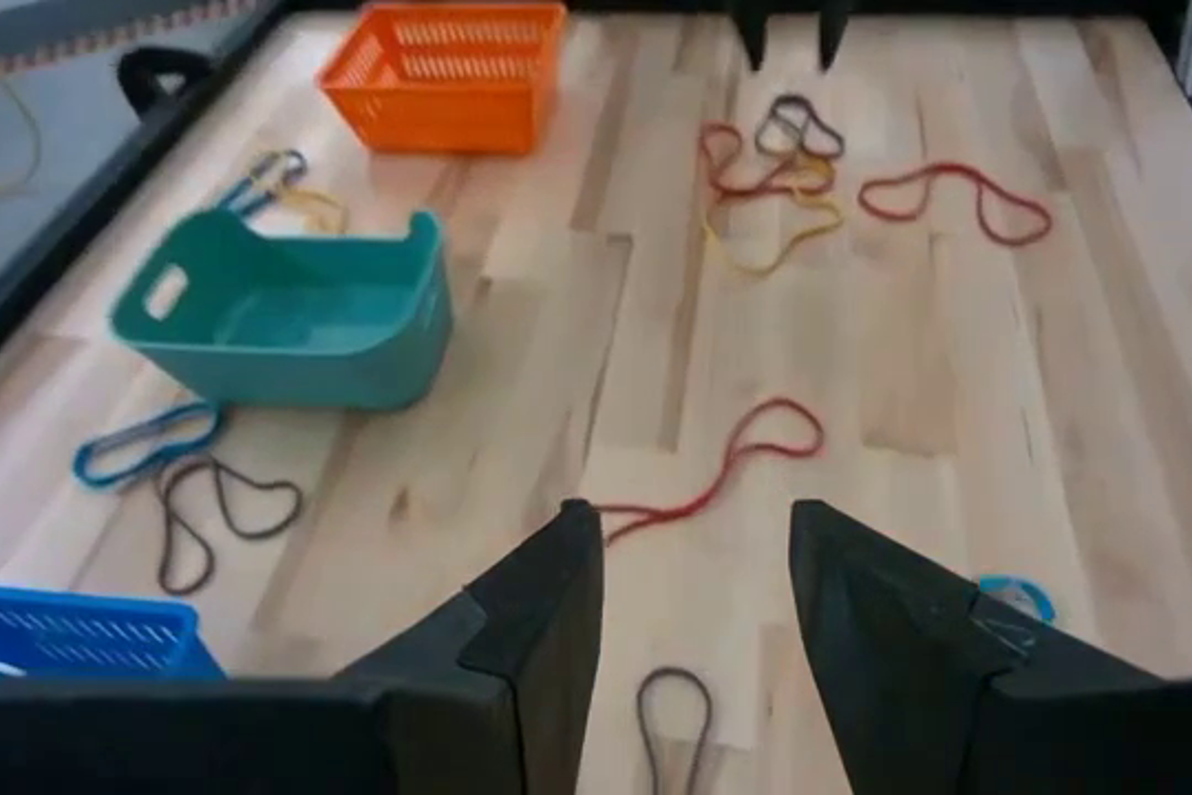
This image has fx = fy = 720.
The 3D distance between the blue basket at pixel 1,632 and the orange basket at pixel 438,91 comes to 0.363m.
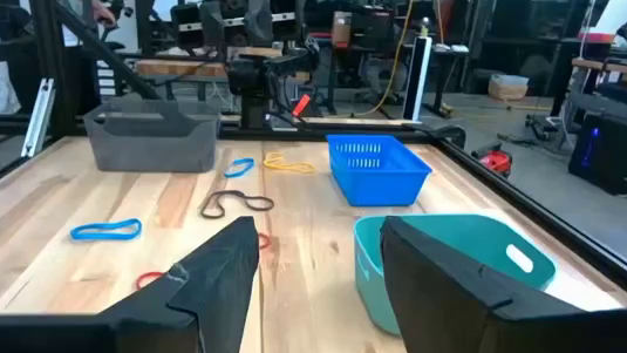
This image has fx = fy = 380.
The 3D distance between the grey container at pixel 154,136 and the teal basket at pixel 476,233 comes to 0.437m.
